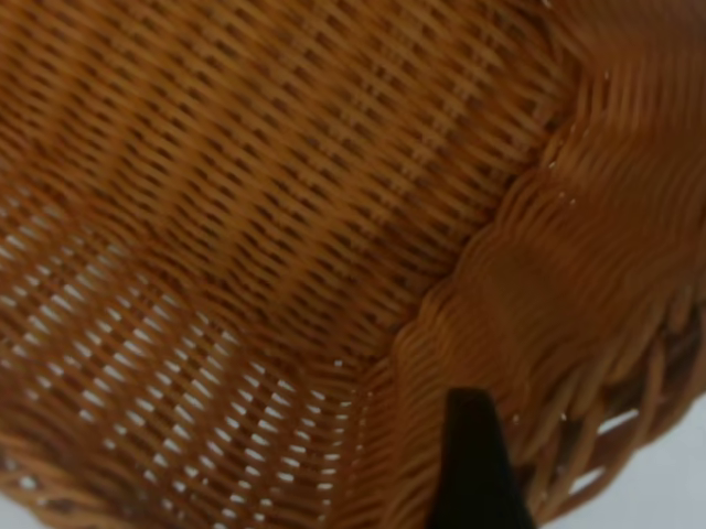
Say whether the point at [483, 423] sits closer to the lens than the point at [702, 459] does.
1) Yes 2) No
1) Yes
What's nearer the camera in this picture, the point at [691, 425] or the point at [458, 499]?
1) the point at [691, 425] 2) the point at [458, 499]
2) the point at [458, 499]
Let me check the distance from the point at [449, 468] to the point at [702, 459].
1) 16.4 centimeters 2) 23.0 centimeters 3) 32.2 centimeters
1) 16.4 centimeters
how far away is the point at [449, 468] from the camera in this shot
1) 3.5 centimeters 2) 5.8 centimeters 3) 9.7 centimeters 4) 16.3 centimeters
3) 9.7 centimeters
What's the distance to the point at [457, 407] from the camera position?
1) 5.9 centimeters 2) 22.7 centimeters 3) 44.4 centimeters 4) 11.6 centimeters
4) 11.6 centimeters
